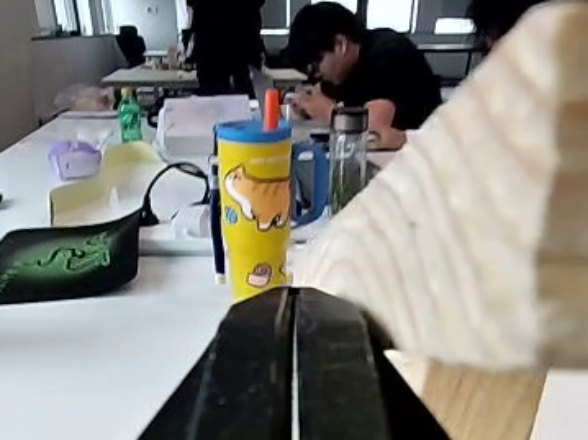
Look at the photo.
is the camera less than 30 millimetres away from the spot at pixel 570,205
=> No
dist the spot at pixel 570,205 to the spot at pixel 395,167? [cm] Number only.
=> 3.3
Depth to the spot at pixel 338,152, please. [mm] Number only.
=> 860
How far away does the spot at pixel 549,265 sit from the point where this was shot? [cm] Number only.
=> 6.7
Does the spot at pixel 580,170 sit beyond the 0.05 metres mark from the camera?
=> Yes
